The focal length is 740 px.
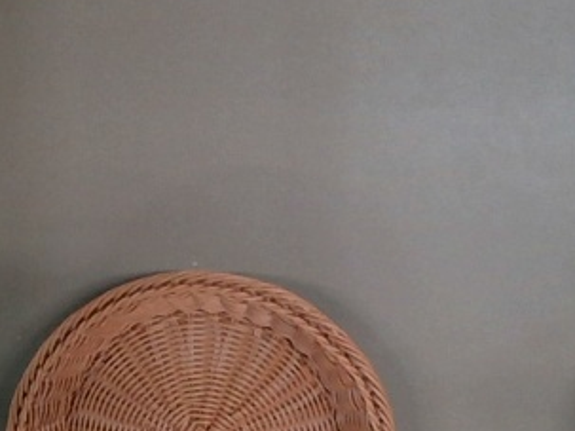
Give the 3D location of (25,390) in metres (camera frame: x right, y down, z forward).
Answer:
(-0.195, 0.129, 0.519)

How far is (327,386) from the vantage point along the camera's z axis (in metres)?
0.564

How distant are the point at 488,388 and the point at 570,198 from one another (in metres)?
0.158

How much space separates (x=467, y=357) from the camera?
59.2cm

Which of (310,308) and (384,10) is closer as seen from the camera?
(310,308)

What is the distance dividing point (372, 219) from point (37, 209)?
0.261 m

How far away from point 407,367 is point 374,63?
23.4 cm

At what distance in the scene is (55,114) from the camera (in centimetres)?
56.1

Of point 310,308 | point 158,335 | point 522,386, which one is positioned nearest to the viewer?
point 310,308

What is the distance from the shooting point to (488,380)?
59.4 cm

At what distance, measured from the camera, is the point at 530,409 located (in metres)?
0.598

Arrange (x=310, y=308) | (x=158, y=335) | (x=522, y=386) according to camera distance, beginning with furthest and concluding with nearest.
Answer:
(x=522, y=386) → (x=158, y=335) → (x=310, y=308)

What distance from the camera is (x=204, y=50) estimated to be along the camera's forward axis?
56.5 cm

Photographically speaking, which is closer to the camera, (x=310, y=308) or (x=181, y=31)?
(x=310, y=308)

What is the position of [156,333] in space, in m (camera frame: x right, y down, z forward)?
(-0.102, 0.091, 0.559)

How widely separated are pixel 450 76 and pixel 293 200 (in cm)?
14.6

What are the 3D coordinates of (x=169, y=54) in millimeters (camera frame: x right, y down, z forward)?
(-89, -120, 564)

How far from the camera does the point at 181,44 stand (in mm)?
564

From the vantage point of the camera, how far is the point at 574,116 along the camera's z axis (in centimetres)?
58.3

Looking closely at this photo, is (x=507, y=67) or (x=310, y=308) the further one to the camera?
(x=507, y=67)

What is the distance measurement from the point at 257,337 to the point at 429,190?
172 mm

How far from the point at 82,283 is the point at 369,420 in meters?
0.245

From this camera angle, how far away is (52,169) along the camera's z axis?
563 millimetres
